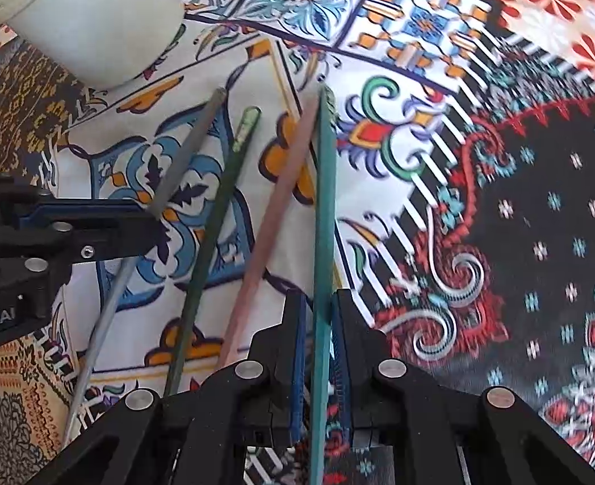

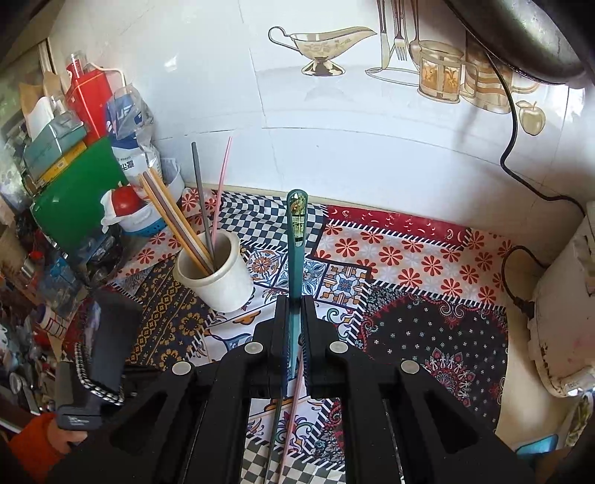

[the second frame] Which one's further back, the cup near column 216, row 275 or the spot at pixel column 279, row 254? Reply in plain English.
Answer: The spot at pixel column 279, row 254 is the farther one.
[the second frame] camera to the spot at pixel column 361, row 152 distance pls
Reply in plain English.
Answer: Close to 30.1 centimetres.
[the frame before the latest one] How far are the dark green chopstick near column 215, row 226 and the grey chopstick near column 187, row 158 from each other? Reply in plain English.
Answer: Estimated: 3.8 centimetres.
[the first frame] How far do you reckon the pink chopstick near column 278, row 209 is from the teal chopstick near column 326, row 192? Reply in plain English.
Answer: About 2.1 centimetres.
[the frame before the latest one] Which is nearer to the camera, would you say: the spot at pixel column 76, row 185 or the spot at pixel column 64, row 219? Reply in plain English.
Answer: Closer: the spot at pixel column 64, row 219
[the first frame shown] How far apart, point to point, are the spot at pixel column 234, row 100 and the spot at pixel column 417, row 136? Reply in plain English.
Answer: About 8.5 centimetres apart.
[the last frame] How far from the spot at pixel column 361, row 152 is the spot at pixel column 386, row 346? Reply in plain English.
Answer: 26.8 centimetres or so.
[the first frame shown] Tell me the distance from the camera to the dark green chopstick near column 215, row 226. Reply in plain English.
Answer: Estimated at 14.4 centimetres.
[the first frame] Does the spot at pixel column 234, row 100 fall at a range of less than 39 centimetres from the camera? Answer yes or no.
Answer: Yes.
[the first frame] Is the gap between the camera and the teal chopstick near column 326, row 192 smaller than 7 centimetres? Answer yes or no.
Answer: No.
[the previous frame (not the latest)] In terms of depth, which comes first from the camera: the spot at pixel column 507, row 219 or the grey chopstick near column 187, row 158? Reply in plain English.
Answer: That would be the spot at pixel column 507, row 219.
